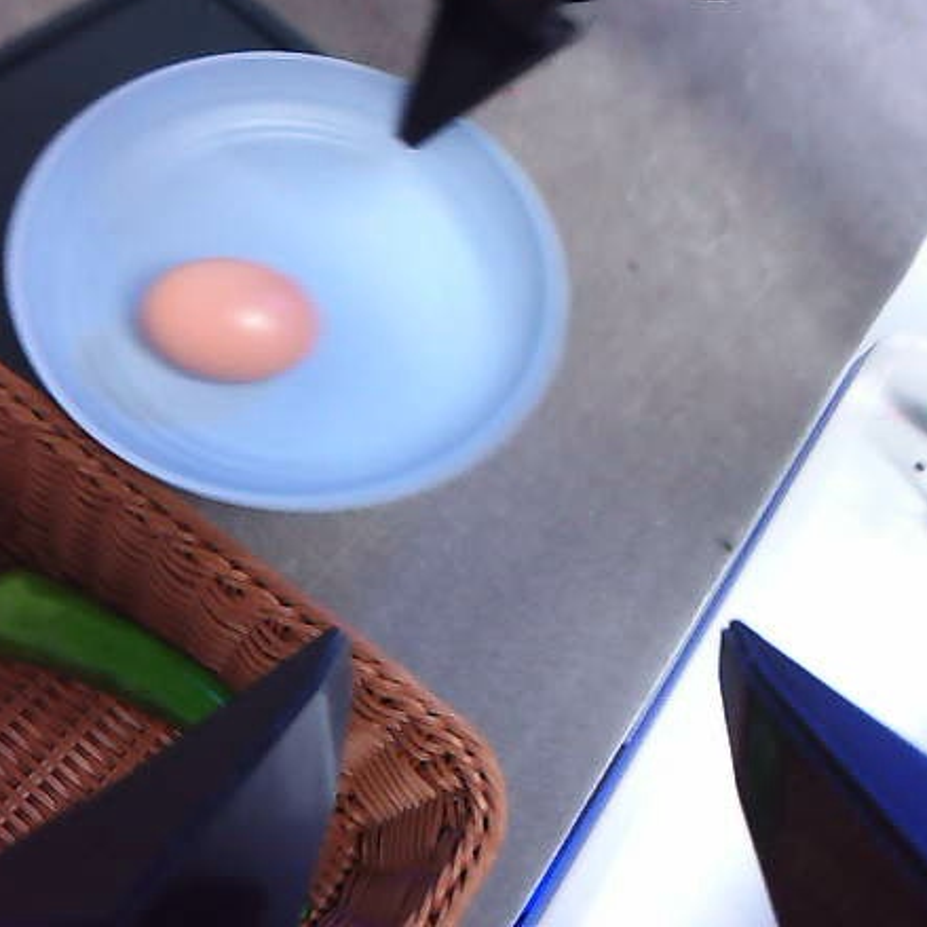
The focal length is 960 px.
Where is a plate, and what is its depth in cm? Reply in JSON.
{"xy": [265, 157], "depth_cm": 39.6}
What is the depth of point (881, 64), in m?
0.692
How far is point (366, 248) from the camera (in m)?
0.407
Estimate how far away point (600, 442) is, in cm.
48.3
